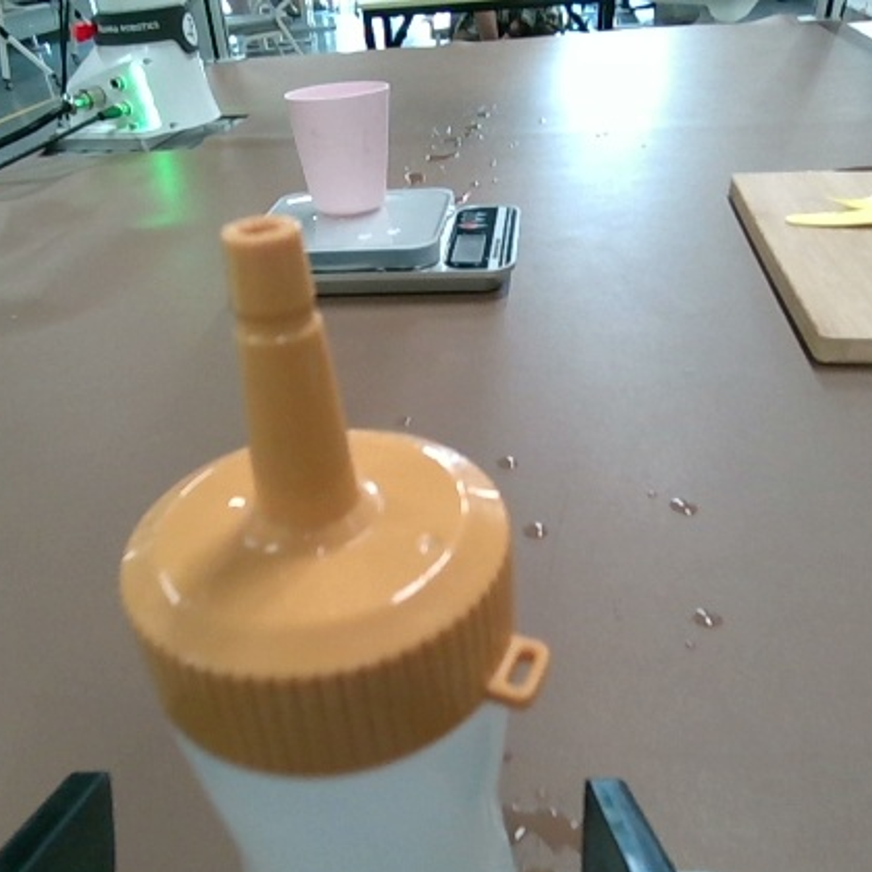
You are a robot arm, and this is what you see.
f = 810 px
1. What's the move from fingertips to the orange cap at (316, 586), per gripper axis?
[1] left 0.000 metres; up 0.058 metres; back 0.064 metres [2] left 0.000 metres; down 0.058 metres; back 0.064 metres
1
